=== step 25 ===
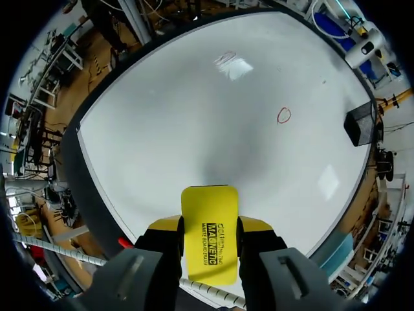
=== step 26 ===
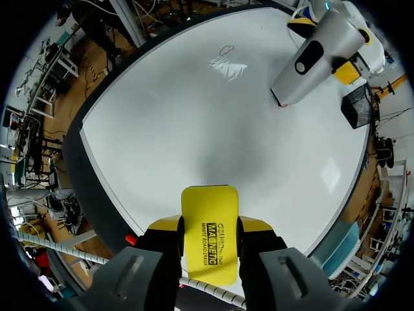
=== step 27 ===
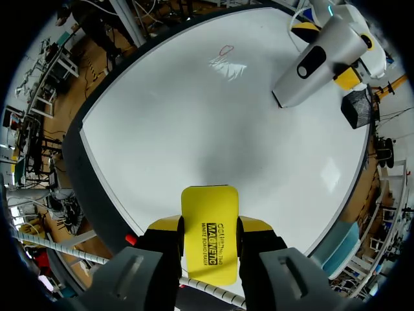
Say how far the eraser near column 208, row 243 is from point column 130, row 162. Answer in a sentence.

The vector from the eraser near column 208, row 243 to point column 130, row 162 has a length of 18.9 cm.

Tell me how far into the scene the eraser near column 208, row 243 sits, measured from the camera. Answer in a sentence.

By my estimate, the eraser near column 208, row 243 is 9.2 cm from the camera.

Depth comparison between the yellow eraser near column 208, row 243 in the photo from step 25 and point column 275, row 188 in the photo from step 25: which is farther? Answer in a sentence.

Between the yellow eraser near column 208, row 243 in the photo from step 25 and point column 275, row 188 in the photo from step 25, the greater distance from the camera belongs to point column 275, row 188 in the photo from step 25.

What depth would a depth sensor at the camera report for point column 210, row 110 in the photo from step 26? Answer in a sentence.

The distance from the camera to point column 210, row 110 in the photo from step 26 is 21.1 cm.

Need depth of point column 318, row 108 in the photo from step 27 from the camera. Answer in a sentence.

The depth of point column 318, row 108 in the photo from step 27 is 20.5 cm.

